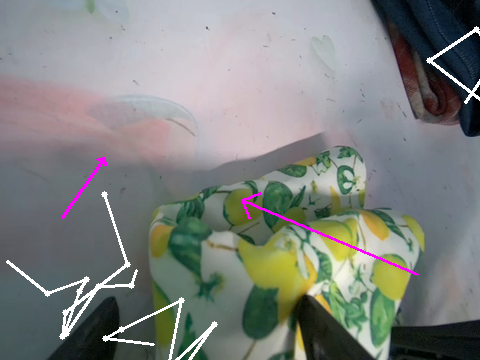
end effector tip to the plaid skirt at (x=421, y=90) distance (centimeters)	34.2
